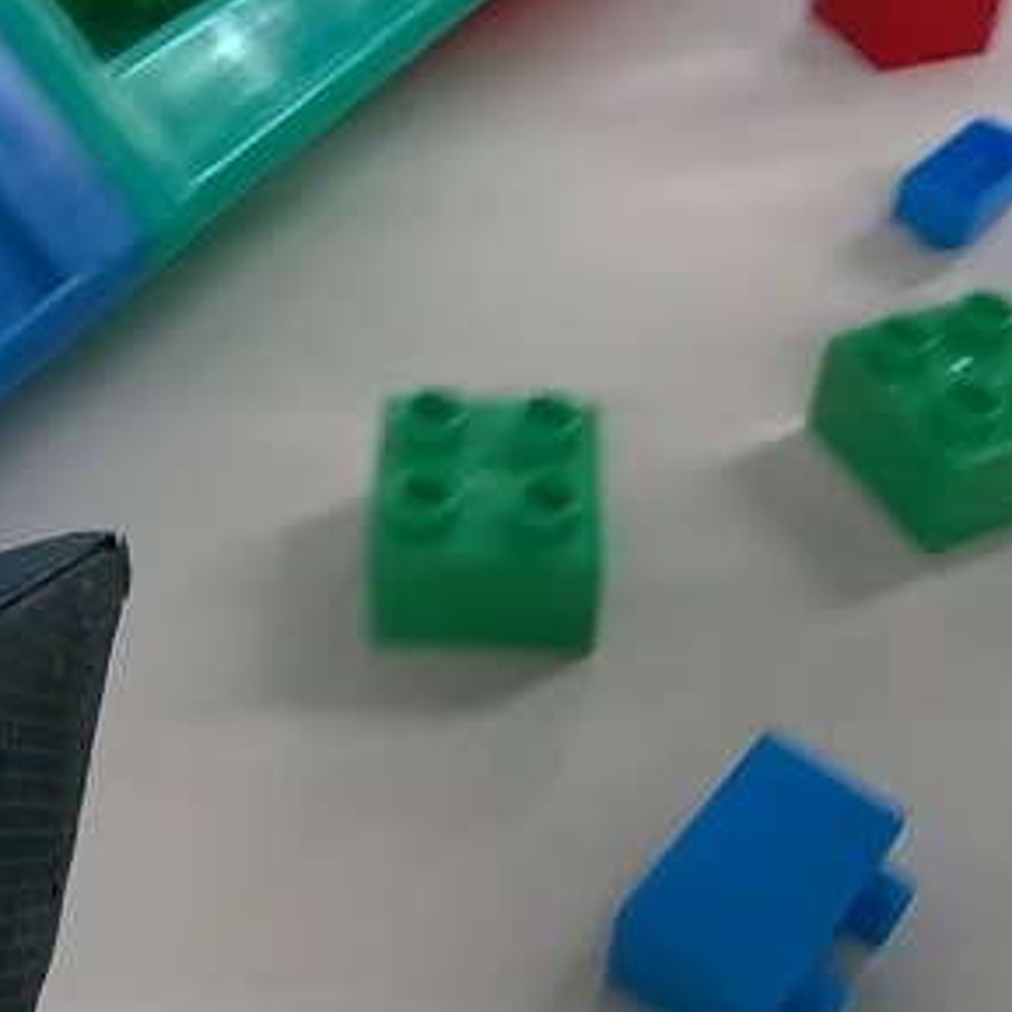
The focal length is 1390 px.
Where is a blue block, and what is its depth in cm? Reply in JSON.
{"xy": [726, 933], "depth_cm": 14.9}
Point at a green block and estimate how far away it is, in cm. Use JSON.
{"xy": [975, 428], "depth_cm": 20.1}
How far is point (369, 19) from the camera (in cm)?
26.1
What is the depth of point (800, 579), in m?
0.208
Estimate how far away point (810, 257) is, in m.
0.264
